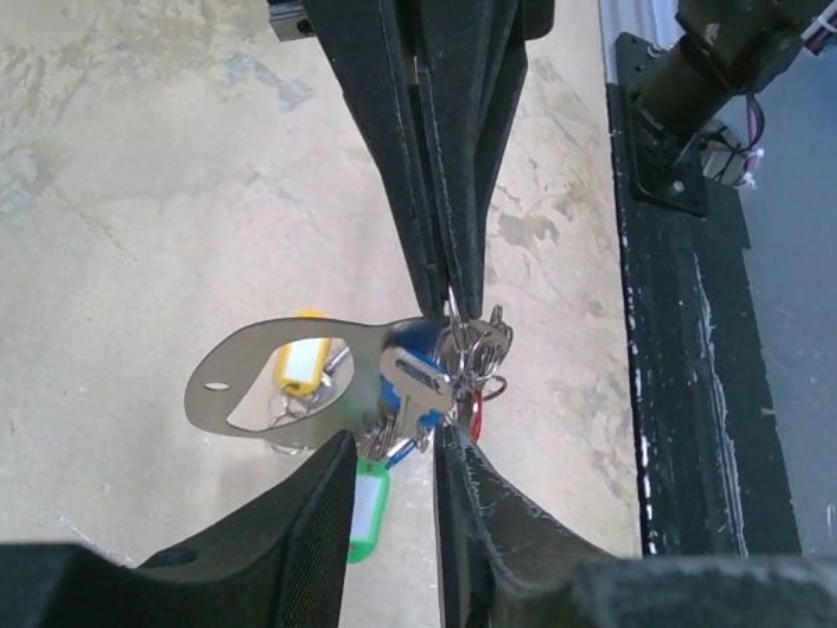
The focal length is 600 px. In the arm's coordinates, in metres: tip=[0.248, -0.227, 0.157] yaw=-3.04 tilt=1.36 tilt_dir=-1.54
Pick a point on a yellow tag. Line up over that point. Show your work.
Yellow tag: at (304, 354)
Going straight down, the gripper lands at: (310, 541)
Offset right in the picture ≈ -0.012 m
Offset up in the picture ≈ 0.092 m
Picture right, in the arm's axes = (cos(yaw), sin(yaw)) = (cos(-3.04), sin(-3.04)) = (-0.995, -0.101)
Picture up, in the arm's axes = (-sin(yaw), cos(yaw)) = (0.101, -0.995)
Move = offset right × picture right + offset up × picture up = -0.012 × (-0.995, -0.101) + 0.092 × (0.101, -0.995) = (0.021, -0.090) m
Target = tip + move = (0.248, -0.227) + (0.021, -0.090) = (0.269, -0.317) m
Length of the move = √(0.021² + (-0.090)²) = 0.092 m
Already lined up (within 0.02 m)? 0.092 ≥ 0.02, so no
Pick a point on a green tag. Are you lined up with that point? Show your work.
Green tag: at (373, 481)
Going straight down, the gripper lands at: (310, 541)
Offset right in the picture ≈ 0.026 m
Offset up in the picture ≈ 0.029 m
Picture right, in the arm's axes = (cos(yaw), sin(yaw)) = (cos(-3.04), sin(-3.04)) = (-0.995, -0.101)
Picture up, in the arm's axes = (-sin(yaw), cos(yaw)) = (0.101, -0.995)
Move = offset right × picture right + offset up × picture up = 0.026 × (-0.995, -0.101) + 0.029 × (0.101, -0.995) = (-0.023, -0.031) m
Target = tip + move = (0.248, -0.227) + (-0.023, -0.031) = (0.225, -0.258) m
Length of the move = √((-0.023)² + (-0.031)²) = 0.039 m
Lined up (within 0.02 m)? 0.039 ≥ 0.02, so no
